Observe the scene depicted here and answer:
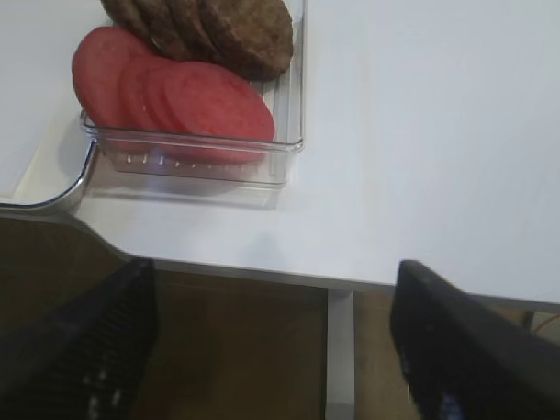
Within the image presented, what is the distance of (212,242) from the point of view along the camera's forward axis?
0.934 feet

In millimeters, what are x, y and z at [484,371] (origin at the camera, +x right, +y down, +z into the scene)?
(34, 27, 75)

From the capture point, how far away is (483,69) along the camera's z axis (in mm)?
388

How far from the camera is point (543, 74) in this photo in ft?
1.282

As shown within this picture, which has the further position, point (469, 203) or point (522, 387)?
point (469, 203)

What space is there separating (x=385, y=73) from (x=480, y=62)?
0.292 feet

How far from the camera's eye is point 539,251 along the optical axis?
0.302m

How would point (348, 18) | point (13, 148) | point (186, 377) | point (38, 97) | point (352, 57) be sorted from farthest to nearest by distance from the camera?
point (186, 377)
point (348, 18)
point (352, 57)
point (38, 97)
point (13, 148)

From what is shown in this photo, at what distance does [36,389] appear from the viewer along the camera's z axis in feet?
0.211

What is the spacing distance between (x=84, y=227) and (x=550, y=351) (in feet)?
0.903

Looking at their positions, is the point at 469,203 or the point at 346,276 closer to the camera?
the point at 346,276

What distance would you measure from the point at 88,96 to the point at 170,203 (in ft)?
0.265

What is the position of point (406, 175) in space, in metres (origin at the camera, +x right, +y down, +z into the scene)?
(0.091, -0.025, 0.325)

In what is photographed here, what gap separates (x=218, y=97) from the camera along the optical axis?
29.8 centimetres

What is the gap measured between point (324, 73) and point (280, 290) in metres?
0.820

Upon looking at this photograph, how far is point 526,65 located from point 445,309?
38.4 cm

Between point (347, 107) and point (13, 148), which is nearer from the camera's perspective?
point (13, 148)

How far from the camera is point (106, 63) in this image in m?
0.276

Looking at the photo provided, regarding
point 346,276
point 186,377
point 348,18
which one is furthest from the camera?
point 186,377

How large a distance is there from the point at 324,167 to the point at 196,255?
0.111m

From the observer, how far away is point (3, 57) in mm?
347

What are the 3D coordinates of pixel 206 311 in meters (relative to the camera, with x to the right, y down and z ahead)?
(-0.178, 0.243, 1.085)

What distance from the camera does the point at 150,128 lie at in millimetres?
268
